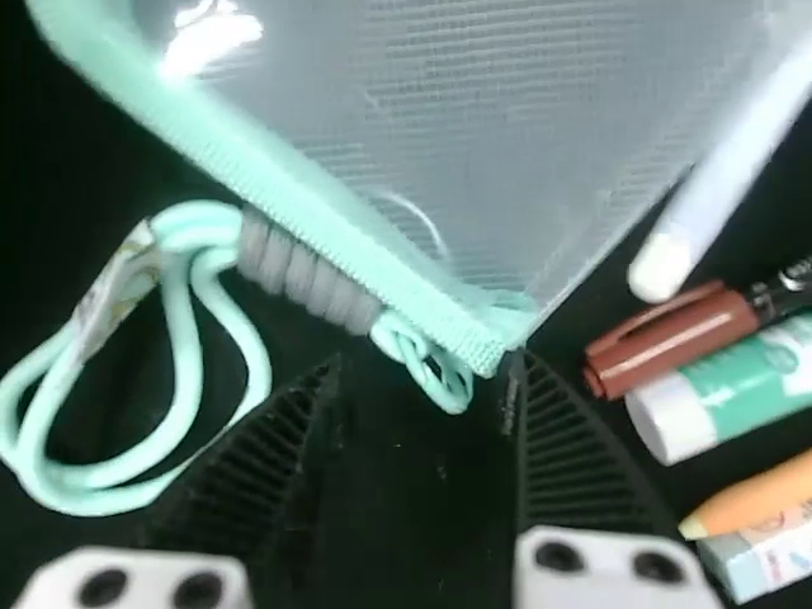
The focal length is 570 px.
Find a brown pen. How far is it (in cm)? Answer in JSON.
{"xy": [712, 316], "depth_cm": 13.4}
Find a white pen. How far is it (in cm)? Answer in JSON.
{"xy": [717, 184], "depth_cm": 12.9}
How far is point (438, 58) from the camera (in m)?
0.126
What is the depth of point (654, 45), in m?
0.125
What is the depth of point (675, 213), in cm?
13.2
